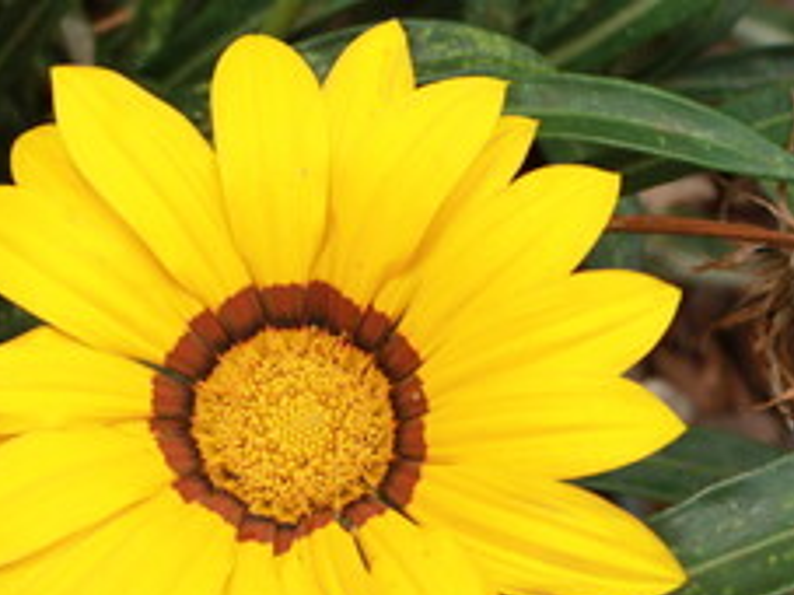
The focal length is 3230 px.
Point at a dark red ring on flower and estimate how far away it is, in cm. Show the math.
Location: (288, 316)
Edges: (152, 390), (424, 414)
Size in the image = sqrt((424 - 152)^2 + (414 - 390)^2) = 273 px
Real size ≈ 2.6 cm
Depth = focal length * real size / size in the image = 3230 * 2.6 / 273 = 30.8 cm
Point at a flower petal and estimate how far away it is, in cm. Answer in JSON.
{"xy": [15, 386], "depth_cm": 28.5}
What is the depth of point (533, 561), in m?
0.292
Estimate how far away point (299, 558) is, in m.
0.295
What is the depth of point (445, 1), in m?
0.355
